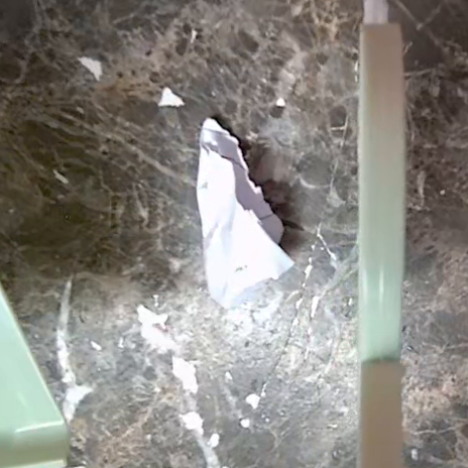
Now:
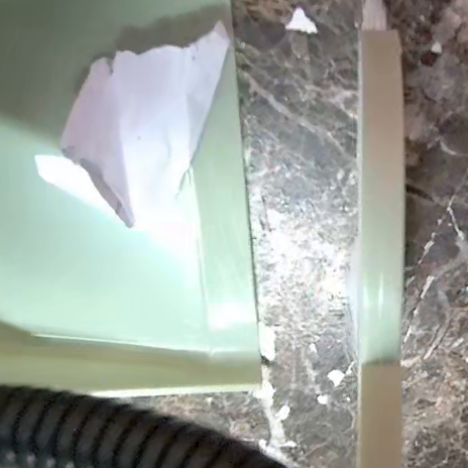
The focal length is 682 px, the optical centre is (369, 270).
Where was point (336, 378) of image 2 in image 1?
[253, 402]
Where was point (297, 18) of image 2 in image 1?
[165, 96]
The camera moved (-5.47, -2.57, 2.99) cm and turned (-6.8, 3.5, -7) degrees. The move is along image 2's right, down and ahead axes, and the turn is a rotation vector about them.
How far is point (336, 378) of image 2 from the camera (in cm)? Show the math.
Match in image 1: (253, 402)
Lens distortion: small, but non-square pixels can throw off triangulation
Depth ≈ 24.0 cm
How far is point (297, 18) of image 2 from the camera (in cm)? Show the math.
Match in image 1: (165, 96)
Lens distortion: small, but non-square pixels can throw off triangulation
Depth ≈ 19.1 cm
